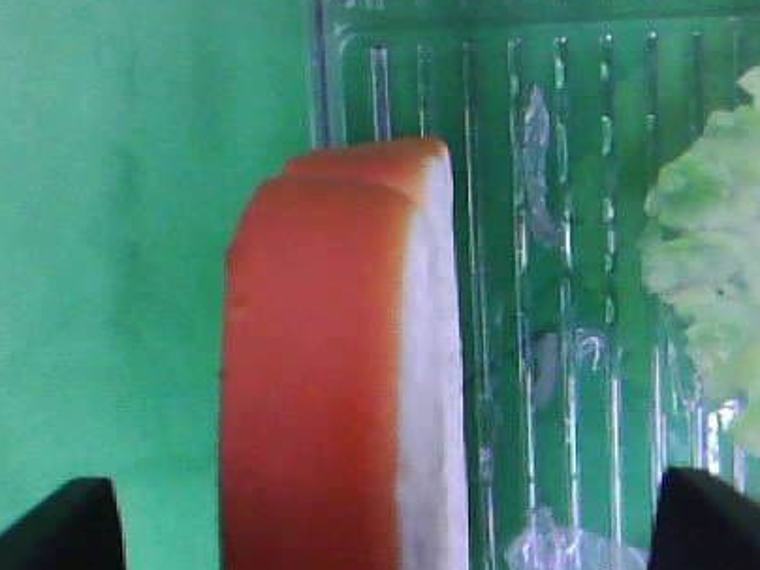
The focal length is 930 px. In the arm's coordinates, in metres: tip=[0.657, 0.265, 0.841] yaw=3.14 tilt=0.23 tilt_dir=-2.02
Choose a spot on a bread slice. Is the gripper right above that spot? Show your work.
Bread slice: pixel (341, 450)
Spot straight below the gripper: (384, 539)
Error right in the image ≈ -0.008 m
Error up in the image ≈ 0.021 m
Image right, in the arm's axes = (cos(yaw), sin(yaw)) = (cos(3.14), sin(3.14)) = (-1.000, 0.002)
Image up, in the arm's axes = (-sin(yaw), cos(yaw)) = (-0.002, -1.000)
Move = error right × image right + error up × image up = -0.008 × (-1.000, 0.002) + 0.021 × (-0.002, -1.000) = (0.008, -0.021) m
Target = tip + move = (0.657, 0.265) + (0.008, -0.021) = (0.665, 0.244) m
Length of the move = √(0.008² + (-0.021)²) = 0.022 m
Lined up (within 0.02 m)? 0.022 ≥ 0.02, so no
